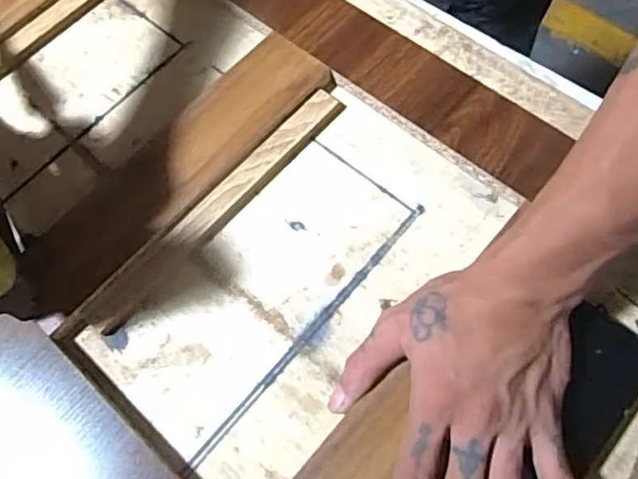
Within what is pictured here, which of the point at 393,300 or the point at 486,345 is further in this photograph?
the point at 393,300

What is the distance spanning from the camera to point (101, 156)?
42.1cm

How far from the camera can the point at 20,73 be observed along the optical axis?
45.9 cm

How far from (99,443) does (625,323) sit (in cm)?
32.7

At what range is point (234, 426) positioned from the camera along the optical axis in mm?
345

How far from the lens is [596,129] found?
0.883 feet

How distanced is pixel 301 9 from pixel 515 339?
11.93 inches

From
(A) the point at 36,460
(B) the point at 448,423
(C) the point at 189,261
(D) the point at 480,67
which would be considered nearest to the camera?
(B) the point at 448,423

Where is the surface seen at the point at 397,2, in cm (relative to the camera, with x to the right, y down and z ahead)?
(6.6, -19.9, 47.5)

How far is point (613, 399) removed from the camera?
337 millimetres

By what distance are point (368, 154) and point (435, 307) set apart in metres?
0.140

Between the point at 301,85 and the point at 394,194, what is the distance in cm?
10.7

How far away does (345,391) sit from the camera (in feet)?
1.091

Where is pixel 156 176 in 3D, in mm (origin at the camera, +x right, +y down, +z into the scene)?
(-115, -45, 399)

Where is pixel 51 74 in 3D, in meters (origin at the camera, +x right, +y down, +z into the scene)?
(-0.220, -0.136, 0.460)

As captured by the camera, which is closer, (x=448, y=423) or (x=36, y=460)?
(x=448, y=423)

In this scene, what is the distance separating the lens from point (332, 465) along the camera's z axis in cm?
32.1

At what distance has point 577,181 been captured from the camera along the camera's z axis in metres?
0.275

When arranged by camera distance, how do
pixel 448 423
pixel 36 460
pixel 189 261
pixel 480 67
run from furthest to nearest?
pixel 480 67, pixel 189 261, pixel 36 460, pixel 448 423

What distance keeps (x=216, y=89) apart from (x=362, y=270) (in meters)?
0.178

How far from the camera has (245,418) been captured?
347mm

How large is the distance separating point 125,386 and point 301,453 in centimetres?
11.7

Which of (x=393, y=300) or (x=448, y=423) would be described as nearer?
(x=448, y=423)
